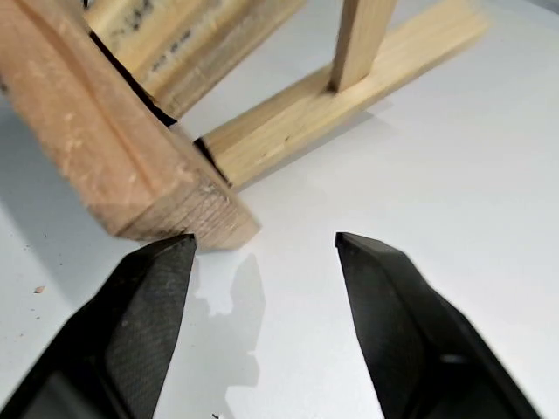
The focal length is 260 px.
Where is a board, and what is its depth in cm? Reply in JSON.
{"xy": [175, 210], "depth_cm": 9.1}
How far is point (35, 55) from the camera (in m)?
0.09
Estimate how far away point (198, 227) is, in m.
0.11
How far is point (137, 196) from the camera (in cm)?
8.0
